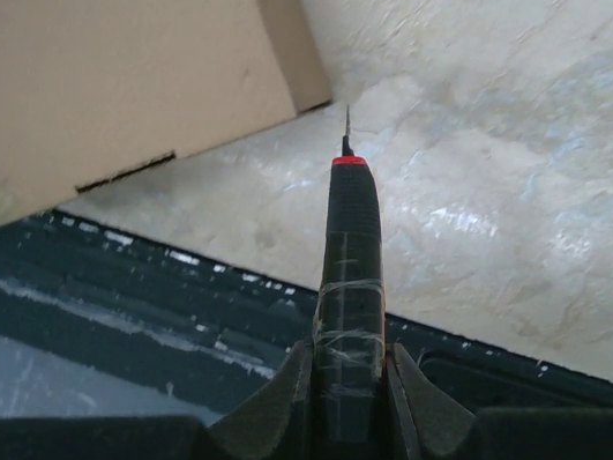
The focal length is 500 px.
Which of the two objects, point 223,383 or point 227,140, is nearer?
point 227,140

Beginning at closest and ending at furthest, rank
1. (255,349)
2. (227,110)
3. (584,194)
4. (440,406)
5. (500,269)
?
(440,406) < (227,110) < (584,194) < (500,269) < (255,349)

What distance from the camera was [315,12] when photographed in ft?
0.822

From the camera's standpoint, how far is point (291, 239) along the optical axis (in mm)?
300

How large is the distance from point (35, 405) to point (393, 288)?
1.000 feet

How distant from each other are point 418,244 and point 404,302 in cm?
3.8

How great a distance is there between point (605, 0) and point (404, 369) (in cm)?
20.0

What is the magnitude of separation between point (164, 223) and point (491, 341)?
21.2 cm

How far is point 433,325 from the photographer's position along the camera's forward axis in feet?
0.961

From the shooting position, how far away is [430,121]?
0.828 ft

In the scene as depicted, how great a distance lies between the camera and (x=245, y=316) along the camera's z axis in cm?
32.6

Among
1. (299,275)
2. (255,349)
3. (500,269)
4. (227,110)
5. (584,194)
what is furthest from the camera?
(255,349)

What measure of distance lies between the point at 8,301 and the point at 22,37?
217 millimetres

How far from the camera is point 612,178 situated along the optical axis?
235 millimetres

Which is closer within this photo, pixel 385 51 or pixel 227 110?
pixel 227 110

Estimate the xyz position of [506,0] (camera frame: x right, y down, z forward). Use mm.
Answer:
(92, -105, 223)

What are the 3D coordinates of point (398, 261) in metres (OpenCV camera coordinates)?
(0.054, 0.018, 0.285)

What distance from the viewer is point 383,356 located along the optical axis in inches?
4.79

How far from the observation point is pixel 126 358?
0.363 metres

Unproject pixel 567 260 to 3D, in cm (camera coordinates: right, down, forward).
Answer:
(14.0, 1.6, 25.6)

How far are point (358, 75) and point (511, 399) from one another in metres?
0.208

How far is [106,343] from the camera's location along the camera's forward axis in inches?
14.27

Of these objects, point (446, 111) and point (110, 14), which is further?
point (446, 111)
